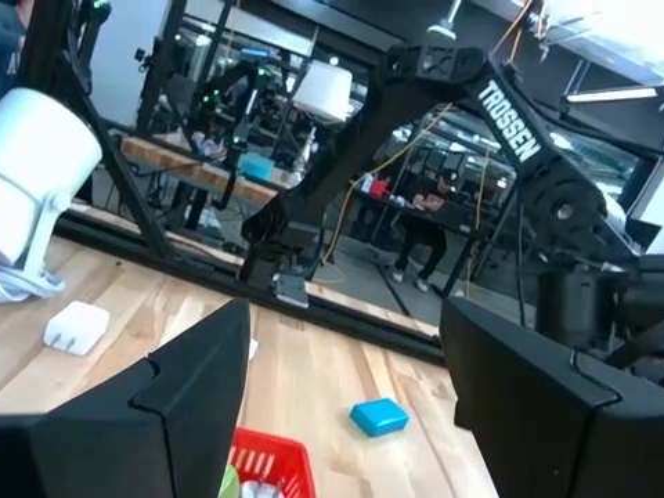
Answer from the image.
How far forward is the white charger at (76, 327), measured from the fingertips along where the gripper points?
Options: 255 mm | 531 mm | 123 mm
255 mm
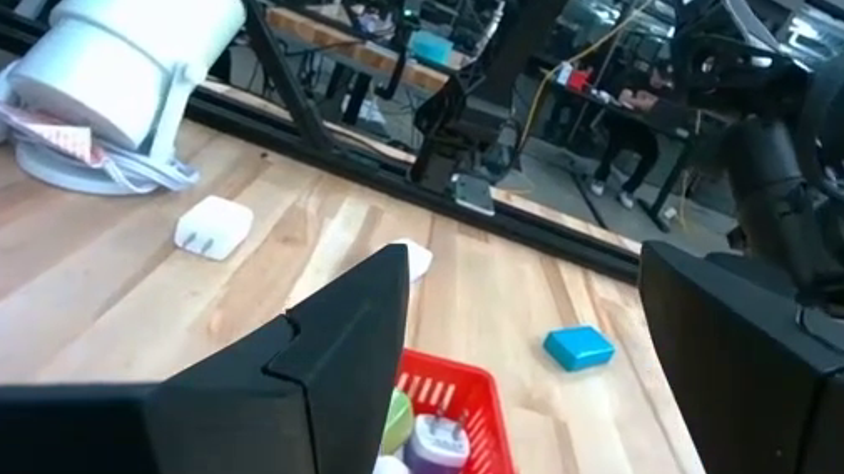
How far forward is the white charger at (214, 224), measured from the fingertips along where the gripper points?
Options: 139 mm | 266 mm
266 mm
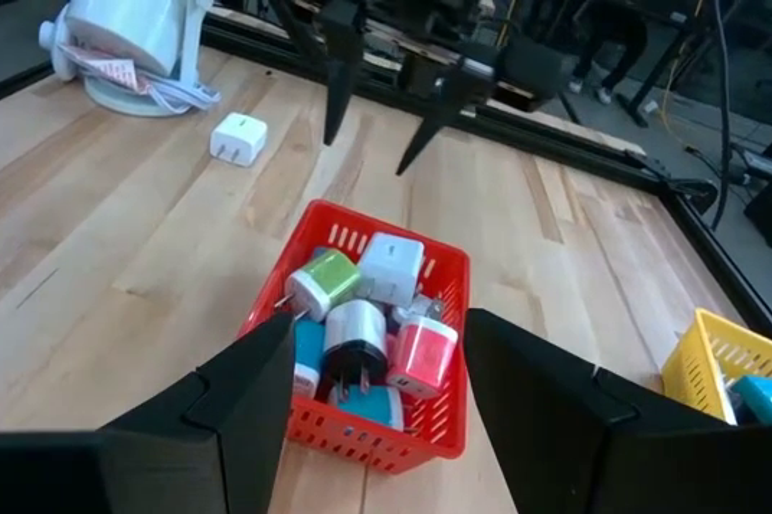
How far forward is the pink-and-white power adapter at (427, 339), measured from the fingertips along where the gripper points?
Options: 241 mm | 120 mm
120 mm
